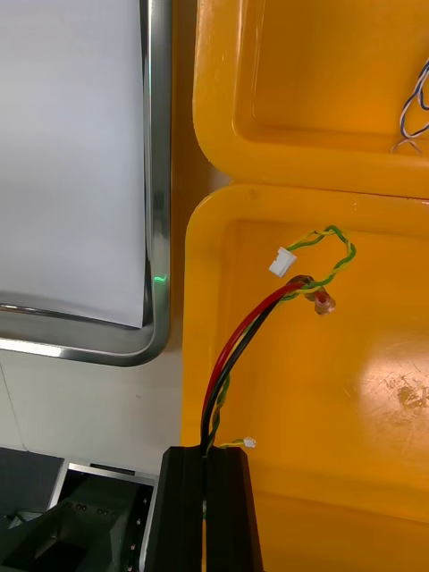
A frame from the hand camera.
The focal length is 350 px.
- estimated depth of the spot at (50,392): 31.2 centimeters
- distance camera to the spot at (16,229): 23.9 centimeters
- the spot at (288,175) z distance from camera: 13.8 centimeters
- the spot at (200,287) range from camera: 16.4 centimeters
